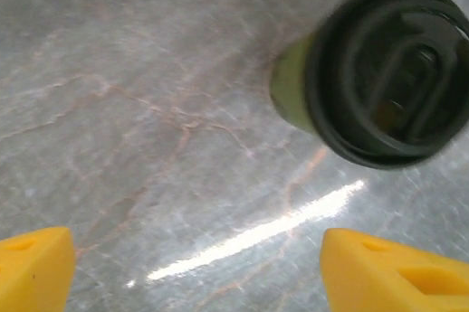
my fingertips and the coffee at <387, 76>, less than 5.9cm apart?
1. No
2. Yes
1. No
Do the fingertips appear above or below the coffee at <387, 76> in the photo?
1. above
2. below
2. below
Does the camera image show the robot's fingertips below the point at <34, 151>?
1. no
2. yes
2. yes
